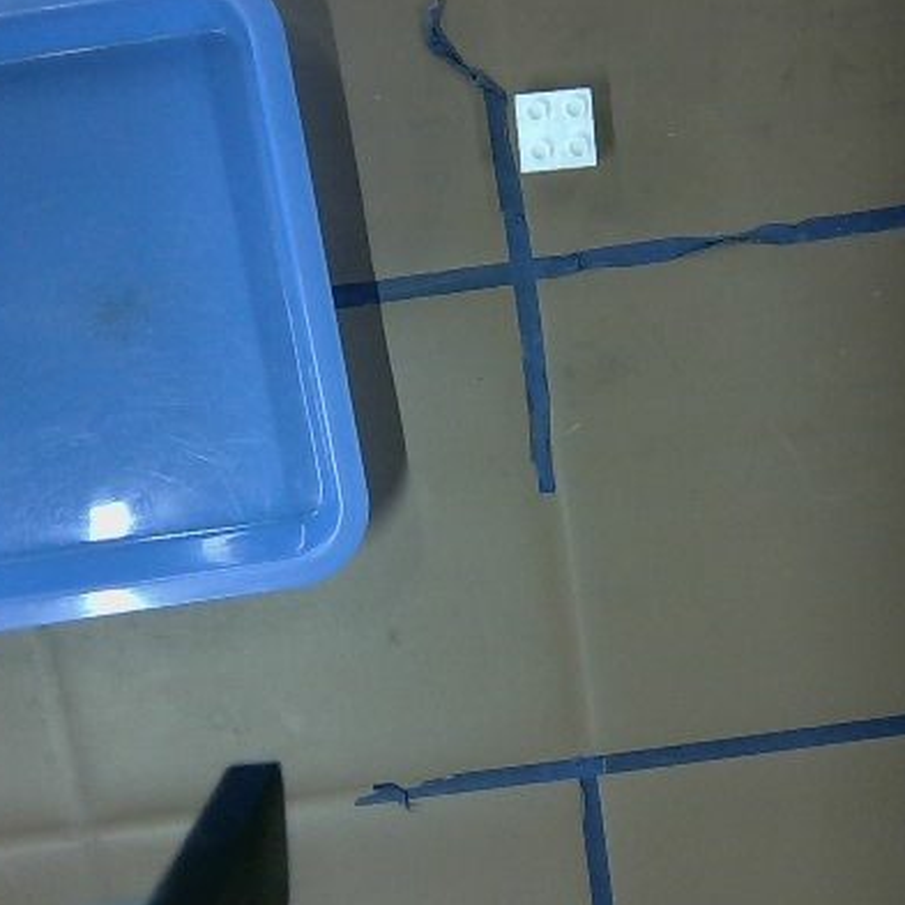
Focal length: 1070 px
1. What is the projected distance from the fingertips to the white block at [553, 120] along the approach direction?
296 millimetres or so.
